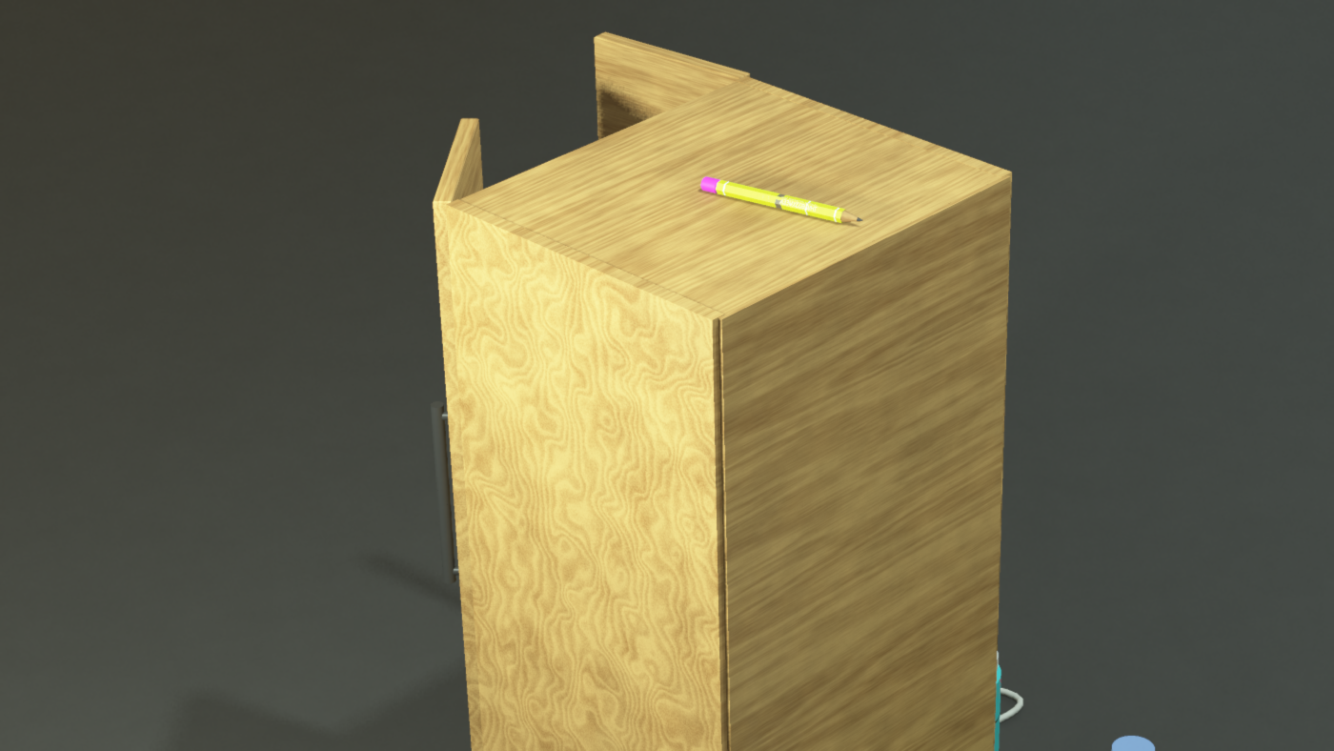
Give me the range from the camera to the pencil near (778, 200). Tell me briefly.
Estimated at 220 cm.
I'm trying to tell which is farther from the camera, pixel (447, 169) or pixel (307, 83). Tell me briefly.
pixel (307, 83)
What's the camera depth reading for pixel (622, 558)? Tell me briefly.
About 223 cm.
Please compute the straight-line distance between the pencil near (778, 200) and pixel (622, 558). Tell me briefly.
I get 29 cm.
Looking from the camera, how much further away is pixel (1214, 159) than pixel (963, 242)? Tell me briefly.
I'd say 157 cm.
